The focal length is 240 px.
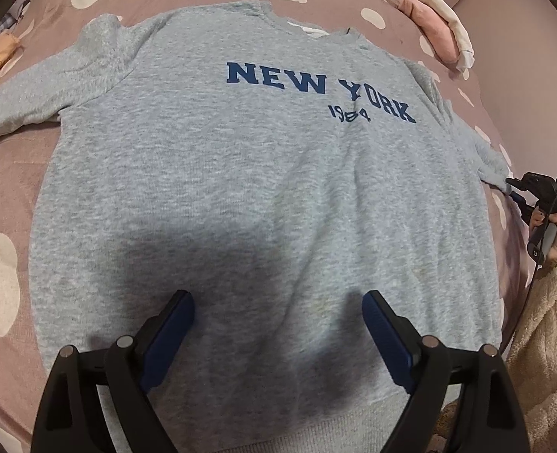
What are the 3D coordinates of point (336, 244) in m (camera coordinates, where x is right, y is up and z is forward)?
(0.032, -0.010, 0.127)

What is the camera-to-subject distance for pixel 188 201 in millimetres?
115

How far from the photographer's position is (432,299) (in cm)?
13.6

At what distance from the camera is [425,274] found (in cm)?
14.1

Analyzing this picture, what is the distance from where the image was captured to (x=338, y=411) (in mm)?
95

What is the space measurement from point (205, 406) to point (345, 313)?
87 millimetres

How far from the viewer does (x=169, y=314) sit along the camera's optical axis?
8.0 cm

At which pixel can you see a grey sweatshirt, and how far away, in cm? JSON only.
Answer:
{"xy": [251, 194], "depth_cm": 12.6}

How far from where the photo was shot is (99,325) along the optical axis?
7.9cm

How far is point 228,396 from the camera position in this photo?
0.285ft

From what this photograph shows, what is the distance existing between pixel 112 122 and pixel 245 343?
156 millimetres

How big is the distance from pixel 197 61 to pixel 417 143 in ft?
0.736

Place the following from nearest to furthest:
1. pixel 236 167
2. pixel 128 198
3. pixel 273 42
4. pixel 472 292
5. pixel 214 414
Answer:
pixel 214 414, pixel 128 198, pixel 236 167, pixel 472 292, pixel 273 42

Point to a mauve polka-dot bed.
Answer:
(10, 179)

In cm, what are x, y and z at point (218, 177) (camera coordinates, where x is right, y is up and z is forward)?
(-3.3, 2.7, 12.5)

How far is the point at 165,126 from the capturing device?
0.413 ft

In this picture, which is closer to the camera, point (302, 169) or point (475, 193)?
point (302, 169)

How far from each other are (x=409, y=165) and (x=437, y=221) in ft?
0.182
